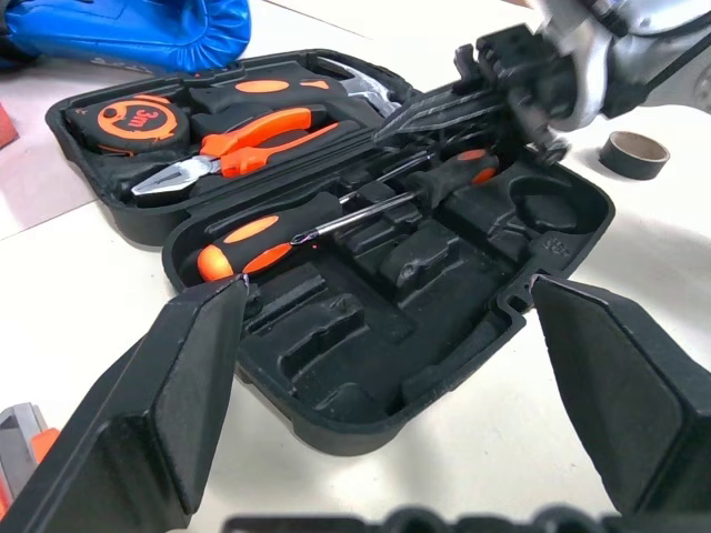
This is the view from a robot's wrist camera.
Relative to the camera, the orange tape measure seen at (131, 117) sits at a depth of 24.9 cm.
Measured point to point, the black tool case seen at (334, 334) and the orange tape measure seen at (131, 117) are 17.8 cm apart.
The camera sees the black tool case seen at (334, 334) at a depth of 18.1 cm.
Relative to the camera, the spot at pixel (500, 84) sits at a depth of 22.1 cm.
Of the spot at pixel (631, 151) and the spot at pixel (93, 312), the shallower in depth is the spot at pixel (93, 312).
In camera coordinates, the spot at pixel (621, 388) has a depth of 7.0 cm.
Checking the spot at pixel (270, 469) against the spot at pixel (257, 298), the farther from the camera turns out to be the spot at pixel (257, 298).
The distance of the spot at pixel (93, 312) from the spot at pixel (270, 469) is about 10.1 cm.
